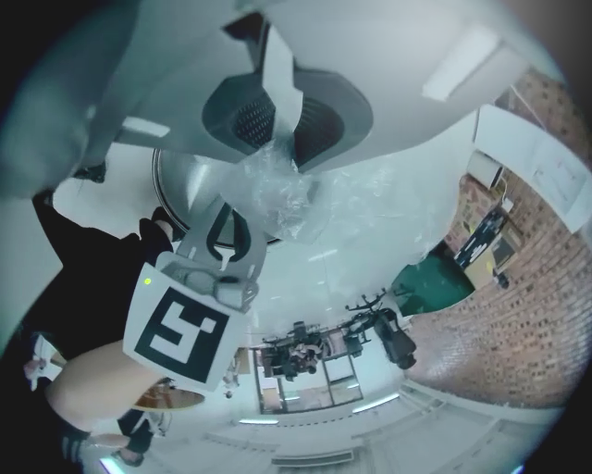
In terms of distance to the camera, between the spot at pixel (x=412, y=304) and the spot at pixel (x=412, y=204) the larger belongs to the spot at pixel (x=412, y=304).
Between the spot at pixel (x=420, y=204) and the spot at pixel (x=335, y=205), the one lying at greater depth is the spot at pixel (x=420, y=204).
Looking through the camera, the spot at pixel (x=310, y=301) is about 145.7 cm away.
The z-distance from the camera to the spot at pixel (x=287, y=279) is 99.7 cm.
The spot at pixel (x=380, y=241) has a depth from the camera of 89.9 cm.
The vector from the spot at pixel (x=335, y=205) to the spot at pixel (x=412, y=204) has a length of 55.1 cm.
